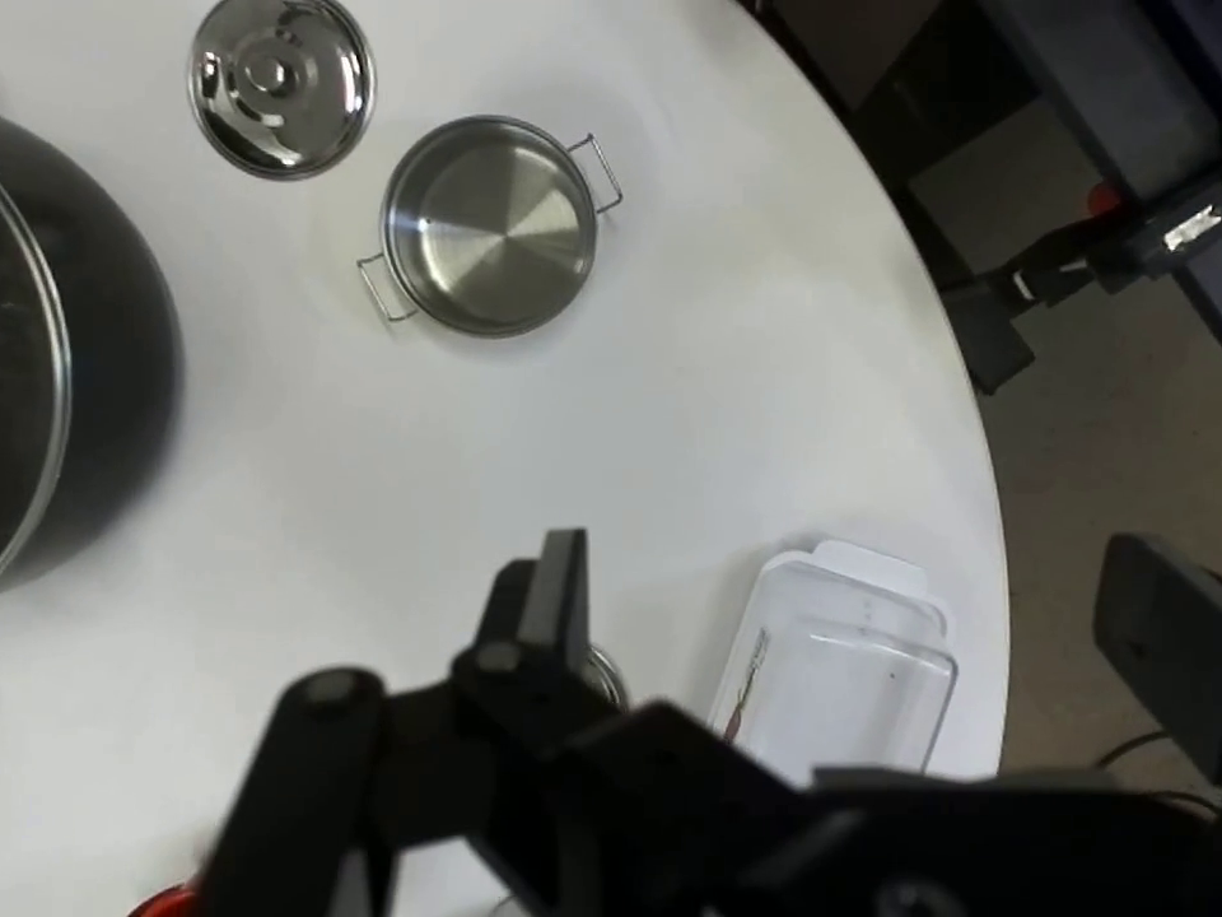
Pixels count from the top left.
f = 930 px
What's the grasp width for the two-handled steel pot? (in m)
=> 0.102
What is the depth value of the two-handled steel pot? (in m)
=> 0.455
